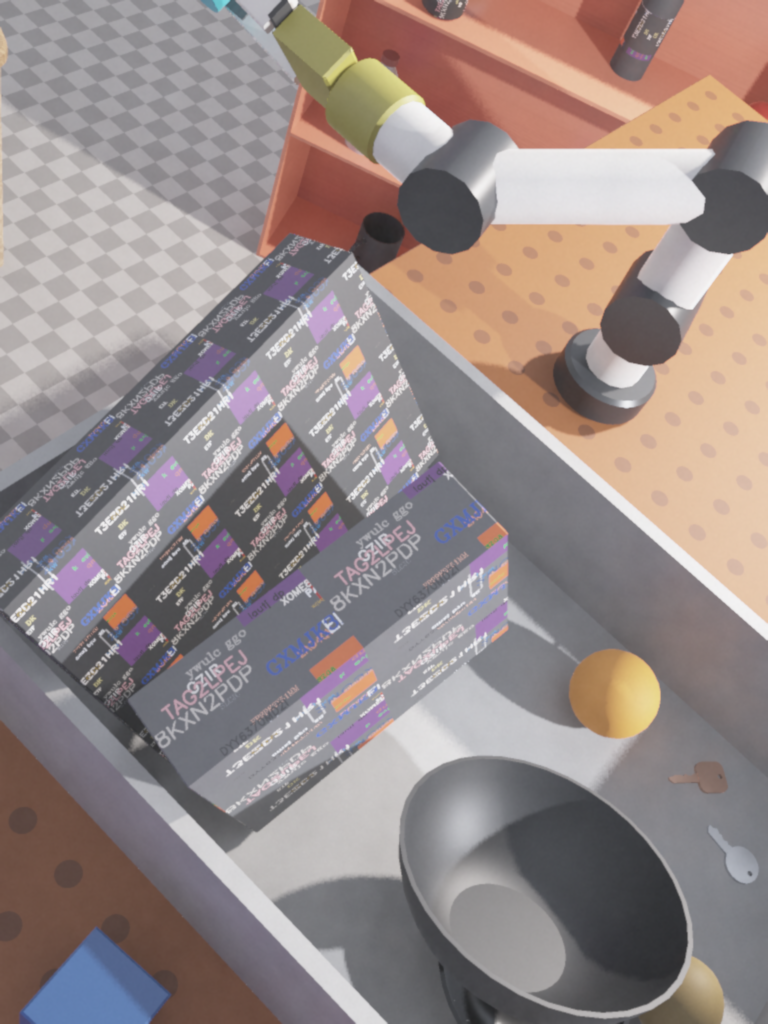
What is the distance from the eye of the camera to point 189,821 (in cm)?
57.8

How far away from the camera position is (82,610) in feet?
1.91

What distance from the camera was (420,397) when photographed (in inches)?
33.78

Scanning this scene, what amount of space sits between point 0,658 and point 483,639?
30.3cm

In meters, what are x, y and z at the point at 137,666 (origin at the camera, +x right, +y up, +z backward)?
(-0.145, -0.091, -0.628)

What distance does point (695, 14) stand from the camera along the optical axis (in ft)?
5.75

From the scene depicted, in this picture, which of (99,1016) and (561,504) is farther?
(561,504)

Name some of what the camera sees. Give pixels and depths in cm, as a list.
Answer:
- box (214, 477): 61.6 cm

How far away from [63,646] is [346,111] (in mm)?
471

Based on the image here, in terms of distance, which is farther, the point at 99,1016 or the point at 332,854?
the point at 332,854

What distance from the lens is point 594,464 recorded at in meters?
0.96

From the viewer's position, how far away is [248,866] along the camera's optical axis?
690 mm

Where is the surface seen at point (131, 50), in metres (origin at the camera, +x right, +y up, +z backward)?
(-0.570, 1.042, -2.412)

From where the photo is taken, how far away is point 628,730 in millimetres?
774

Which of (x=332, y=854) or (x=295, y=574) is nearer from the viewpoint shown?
(x=295, y=574)

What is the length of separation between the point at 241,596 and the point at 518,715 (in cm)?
25.2

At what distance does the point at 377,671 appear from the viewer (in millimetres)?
612

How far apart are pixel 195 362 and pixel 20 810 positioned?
0.30 m
